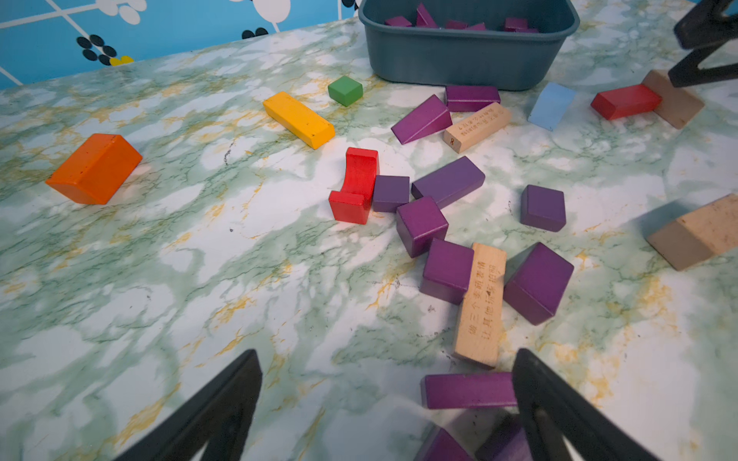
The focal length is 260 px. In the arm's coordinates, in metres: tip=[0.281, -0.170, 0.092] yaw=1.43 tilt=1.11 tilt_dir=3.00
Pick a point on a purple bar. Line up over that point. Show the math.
Purple bar: at (469, 390)
Where the gripper would land: (383, 386)
Error right in the picture ≈ 0.045 m
Error up in the picture ≈ -0.005 m
Picture right, in the arm's axes = (cos(yaw), sin(yaw)) = (cos(1.43), sin(1.43)) = (0.140, 0.990)
Picture up, in the arm's axes = (-sin(yaw), cos(yaw)) = (-0.990, 0.140)
Move = error right · picture right + error up · picture up = 0.045 · (0.140, 0.990) + (-0.005) · (-0.990, 0.140) = (0.011, 0.044) m
Goal = tip + move = (0.281, -0.170) + (0.011, 0.044) = (0.292, -0.126) m
Distance to move = √(0.011² + 0.044²) = 0.045 m
Lined up to begin with (within 0.02 m)? 0.045 ≥ 0.02, so no
